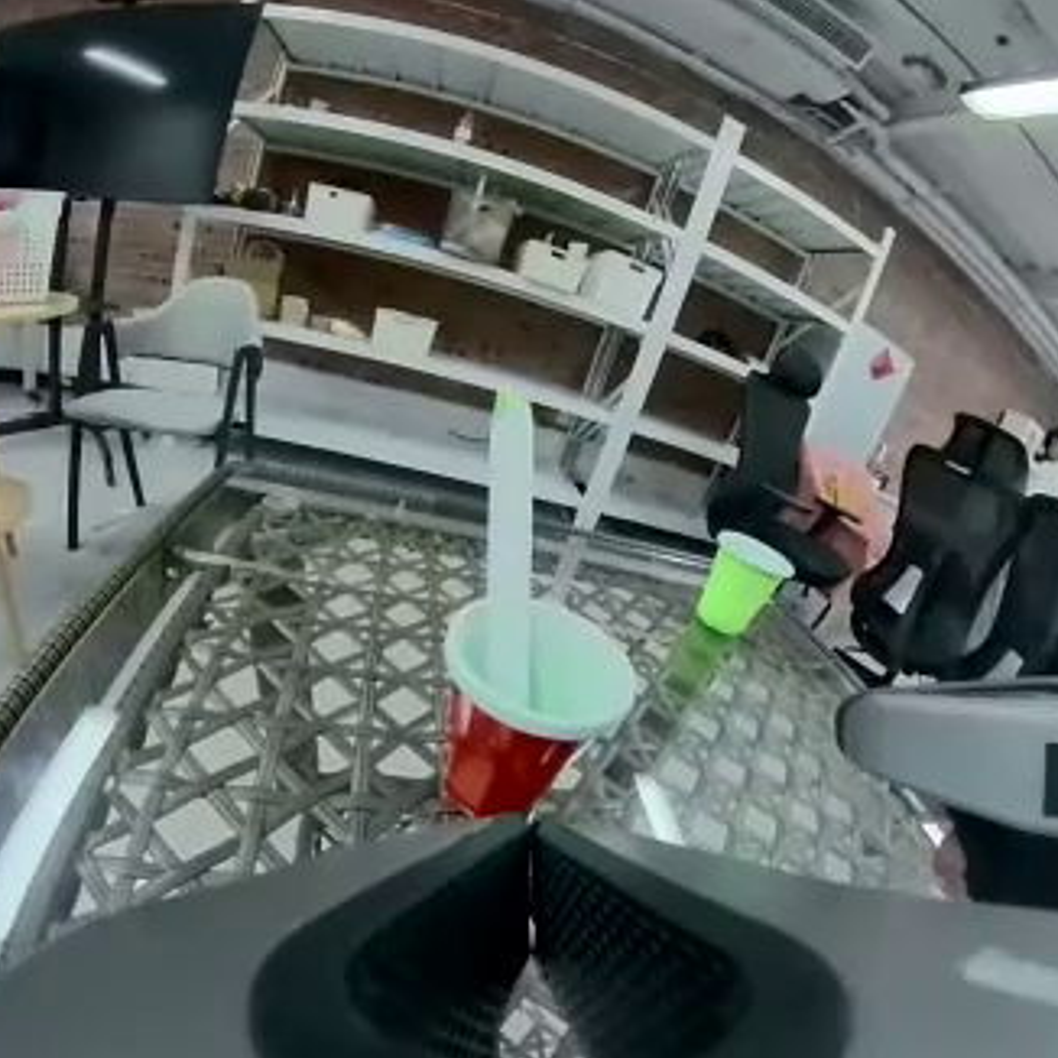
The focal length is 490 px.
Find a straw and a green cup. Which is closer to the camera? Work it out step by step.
Straw: pixel (507, 657), depth ≈ 19.1 cm
Green cup: pixel (754, 569), depth ≈ 40.3 cm
Depths: 19.1 < 40.3
Answer: straw
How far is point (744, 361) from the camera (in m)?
2.33
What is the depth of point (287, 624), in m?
0.29
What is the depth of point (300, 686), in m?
0.25
